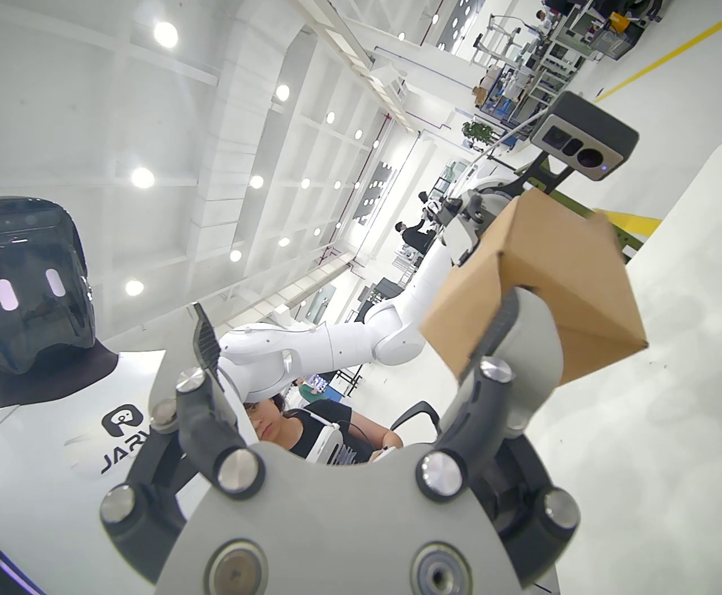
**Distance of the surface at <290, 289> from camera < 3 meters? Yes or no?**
no

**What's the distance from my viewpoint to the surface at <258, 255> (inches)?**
203.9 inches

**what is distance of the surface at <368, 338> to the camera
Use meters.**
0.525 meters

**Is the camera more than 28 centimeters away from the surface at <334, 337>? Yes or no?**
yes

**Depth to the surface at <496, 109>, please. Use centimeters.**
314.1 centimeters

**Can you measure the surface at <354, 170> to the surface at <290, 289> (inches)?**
120.2 inches

